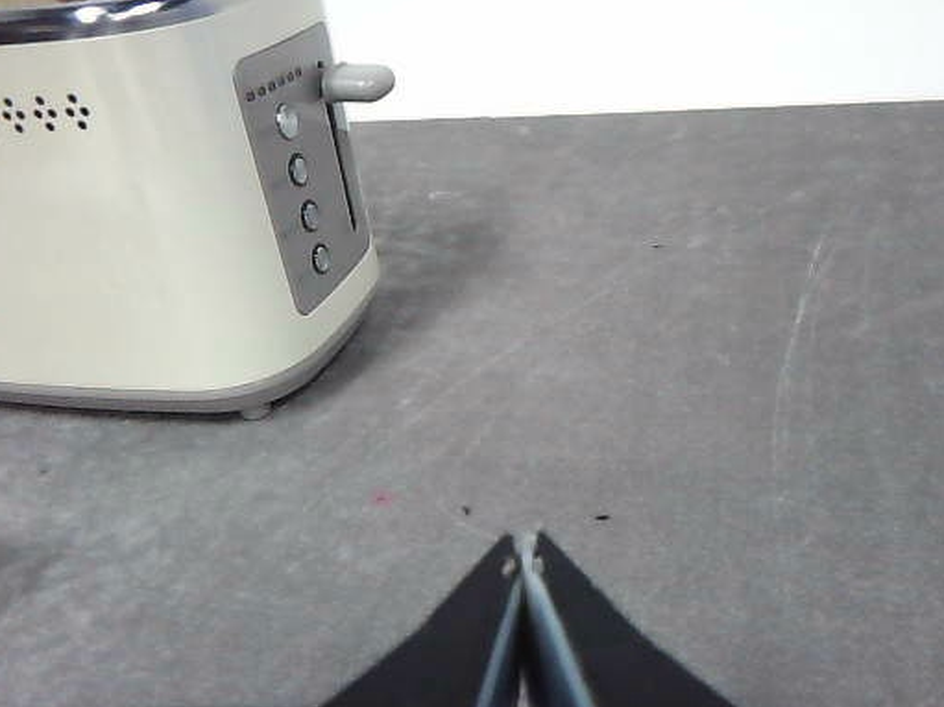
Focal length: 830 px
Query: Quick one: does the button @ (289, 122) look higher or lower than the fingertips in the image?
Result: Higher.
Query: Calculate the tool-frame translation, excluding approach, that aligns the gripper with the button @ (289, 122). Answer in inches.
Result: Left 3.9in and up 2.0in.
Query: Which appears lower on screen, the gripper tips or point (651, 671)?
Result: Point (651, 671).
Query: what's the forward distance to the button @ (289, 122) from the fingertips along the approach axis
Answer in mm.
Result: 261mm.
